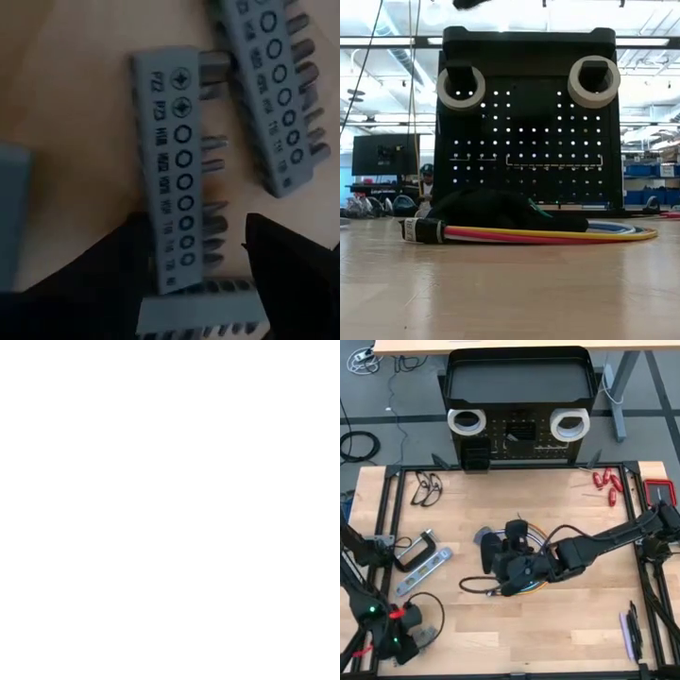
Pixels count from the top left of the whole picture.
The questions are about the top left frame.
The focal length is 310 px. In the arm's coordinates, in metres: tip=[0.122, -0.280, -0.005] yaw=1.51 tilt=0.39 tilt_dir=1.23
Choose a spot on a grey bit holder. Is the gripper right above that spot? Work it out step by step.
Grey bit holder: at (176, 179)
Going straight down, the gripper lands at: (194, 225)
Error right in the picture ~ -0.009 m
Error up in the picture ~ 0.021 m
Picture right, in the arm's axes = (cos(yaw), sin(yaw)) = (cos(1.51), sin(1.51)) = (0.061, 0.998)
Picture up, in the arm's axes = (-sin(yaw), cos(yaw)) = (-0.998, 0.061)
Move = error right * picture right + error up * picture up = -0.009 * (0.061, 0.998) + 0.021 * (-0.998, 0.061) = (-0.022, -0.008) m
Target = tip + move = (0.122, -0.280) + (-0.022, -0.008) = (0.100, -0.288) m
Length of the move = sqrt((-0.022)**2 + (-0.008)**2) = 0.023 m
Lined up (within 0.02 m)? 0.023 >= 0.02, so no
